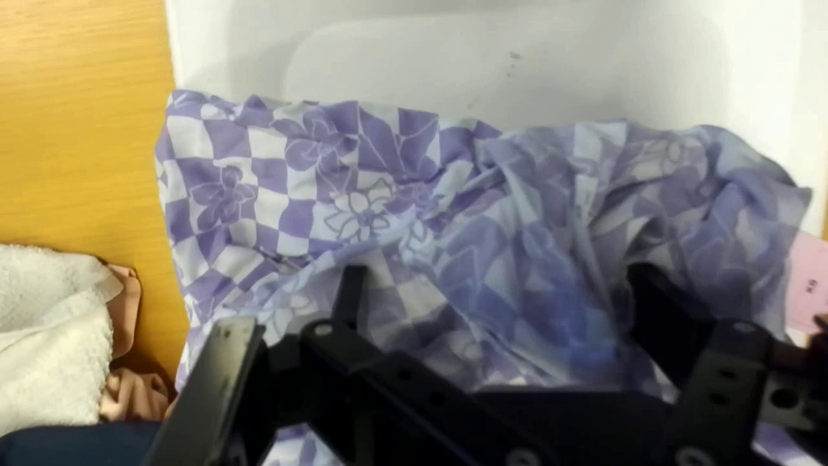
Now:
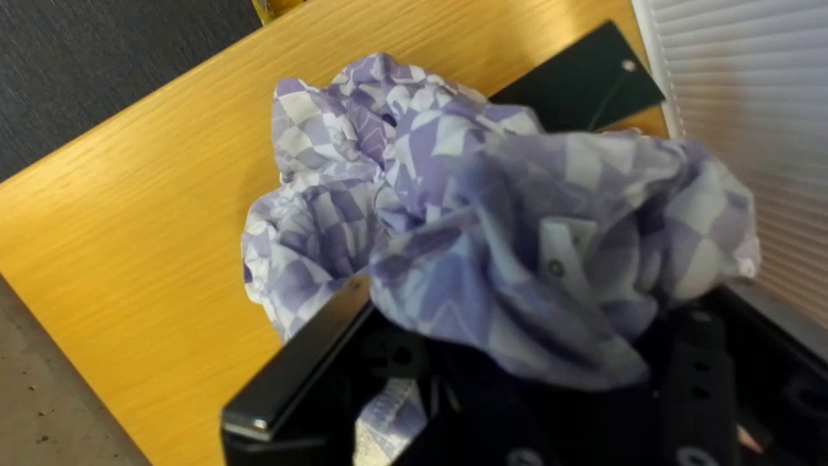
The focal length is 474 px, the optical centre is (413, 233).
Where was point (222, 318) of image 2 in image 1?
out of view
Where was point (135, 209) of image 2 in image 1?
out of view
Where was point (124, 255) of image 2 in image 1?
out of view
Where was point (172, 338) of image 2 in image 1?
out of view
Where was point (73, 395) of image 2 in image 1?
out of view
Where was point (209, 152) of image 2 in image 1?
out of view
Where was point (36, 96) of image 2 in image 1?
out of view
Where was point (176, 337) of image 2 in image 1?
out of view
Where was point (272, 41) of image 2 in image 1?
out of view
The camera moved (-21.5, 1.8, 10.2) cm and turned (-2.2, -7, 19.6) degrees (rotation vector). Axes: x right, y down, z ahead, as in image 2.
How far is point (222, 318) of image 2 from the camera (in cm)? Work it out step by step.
In image 1: out of view, so can't triangulate
Estimated depth ≈ 30.4 cm
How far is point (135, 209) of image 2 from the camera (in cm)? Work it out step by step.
In image 1: out of view, so can't triangulate
Estimated depth ≈ 28.5 cm
